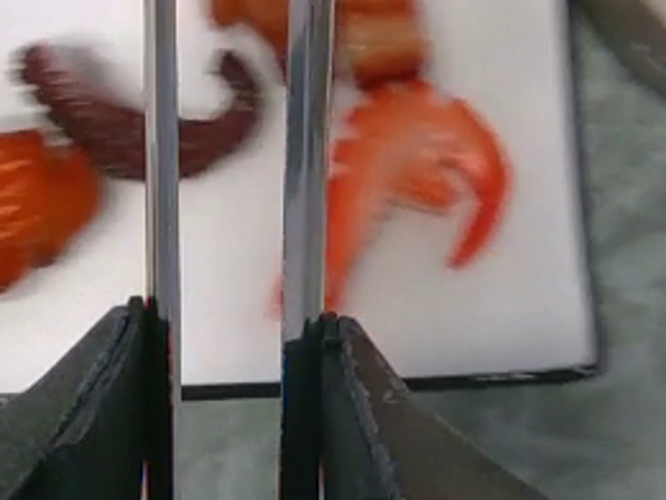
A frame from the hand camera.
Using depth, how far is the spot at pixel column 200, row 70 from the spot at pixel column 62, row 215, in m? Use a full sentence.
The estimated distance from the spot at pixel column 62, row 215 to the spot at pixel column 200, row 70 is 0.054 m.
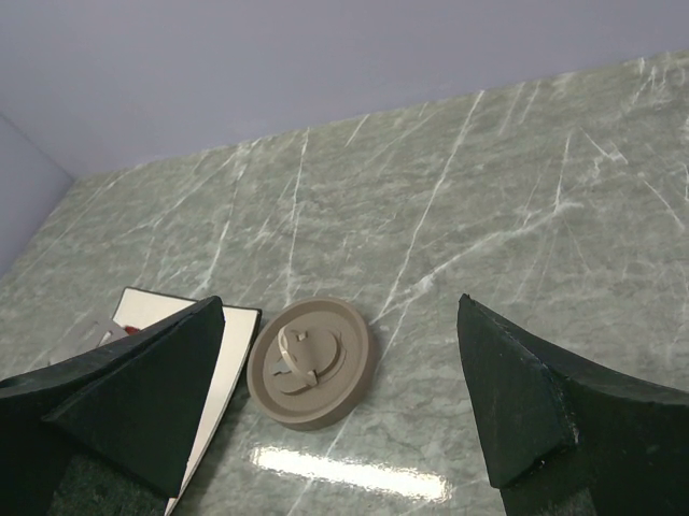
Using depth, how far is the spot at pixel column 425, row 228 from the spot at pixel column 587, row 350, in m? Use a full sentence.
The estimated distance from the spot at pixel column 587, row 350 to the spot at pixel column 425, row 228 is 0.179 m.
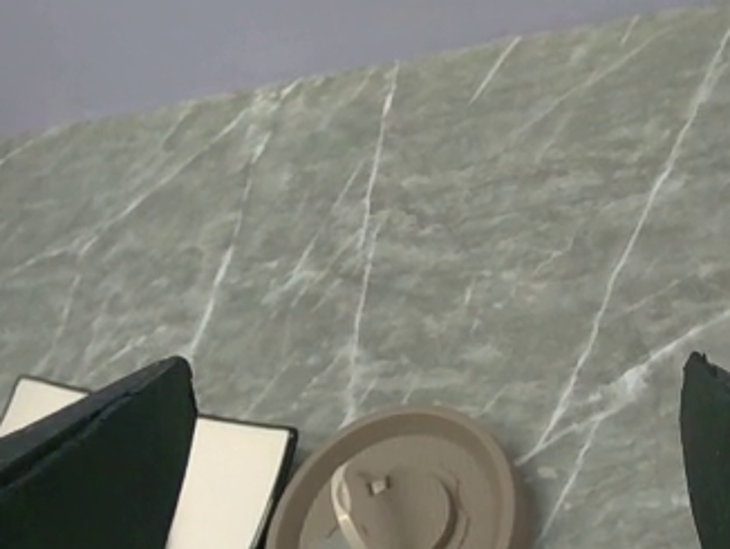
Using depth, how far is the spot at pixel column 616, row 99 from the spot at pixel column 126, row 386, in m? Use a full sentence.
The estimated distance from the spot at pixel column 126, row 386 to the spot at pixel column 616, row 99 is 0.425 m.
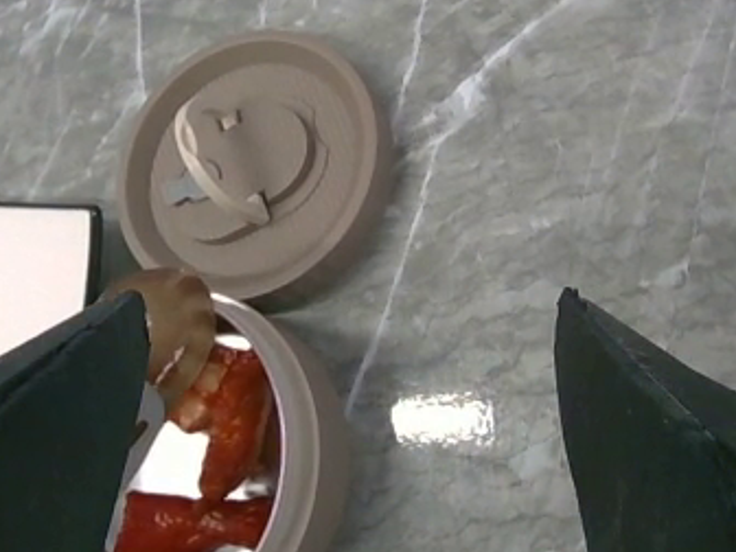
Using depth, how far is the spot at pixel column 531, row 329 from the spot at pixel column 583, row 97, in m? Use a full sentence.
The estimated distance from the spot at pixel column 583, row 97 to the spot at pixel column 531, row 329 is 0.089 m.
